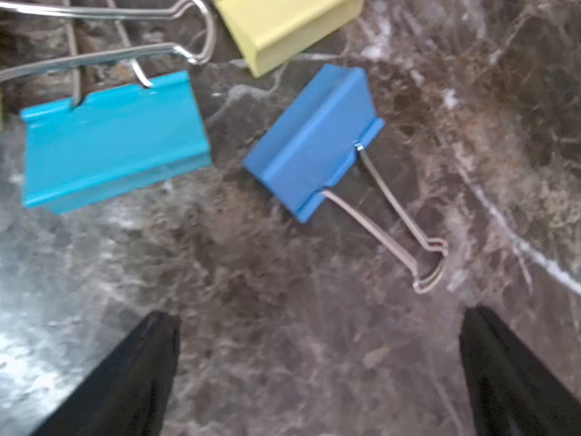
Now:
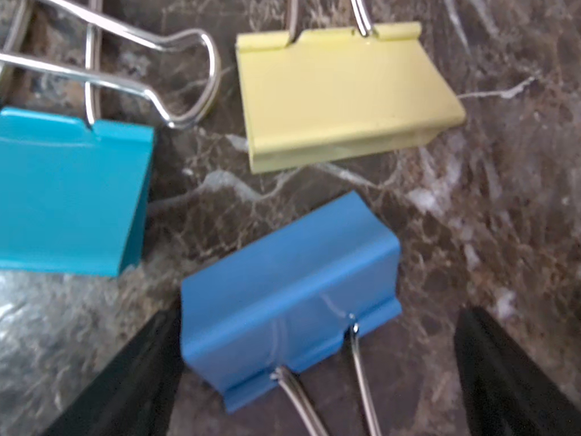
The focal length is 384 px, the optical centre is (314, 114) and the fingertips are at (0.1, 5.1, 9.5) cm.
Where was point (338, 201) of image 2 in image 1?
[319, 72]
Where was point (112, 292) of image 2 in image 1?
[201, 187]
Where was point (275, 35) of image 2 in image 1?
out of view
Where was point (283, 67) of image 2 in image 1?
out of view
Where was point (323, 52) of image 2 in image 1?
out of view
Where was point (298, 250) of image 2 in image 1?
[305, 103]
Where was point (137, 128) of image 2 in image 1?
[175, 74]
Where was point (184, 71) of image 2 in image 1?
[186, 31]
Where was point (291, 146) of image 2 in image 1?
[276, 39]
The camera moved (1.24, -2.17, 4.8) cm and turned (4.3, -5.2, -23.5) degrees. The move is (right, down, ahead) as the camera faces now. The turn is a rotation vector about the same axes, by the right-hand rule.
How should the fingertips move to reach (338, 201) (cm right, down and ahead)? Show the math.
Same point in image 1: (319, 72)
Lens distortion: small, but non-square pixels can throw off triangulation
Estimated depth: about 10.6 cm
Right of the camera: about 0.6 cm
Down from the camera: about 2.2 cm
Offset = (right, down, depth) - fingertips = (0.6, 2.2, 10.6) - (0.1, 5.1, 9.5) = (0.5, -2.9, 1.1) cm
Would the fingertips close on that exact spot? no
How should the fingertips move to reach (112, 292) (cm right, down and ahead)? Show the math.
Same point in image 1: (201, 187)
Lens distortion: small
Without the rotation = (201, 187) rotated by (-4.3, 5.2, 23.5) degrees = (211, 170)
Parallax in y = 170 - 292 = -122 px
Pixels from centre = 170 - 114 = 56 px
Depth = (focal length * move down - pixels from centre * move ahead) / parallax = (384 * (-2.17) - 56 * 4.8) / (-122) = (-833.28 - 268.8) / (-122) = -1102.08 / (-122) = 9.0 cm
Right of the camera: about -4.8 cm
Down from the camera: about 3.9 cm
Offset = (right, down, depth) - fingertips = (-4.8, 3.9, 9.0) - (0.1, 5.1, 9.5) = (-4.9, -1.2, -0.5) cm
Would the fingertips close on that exact spot? maybe
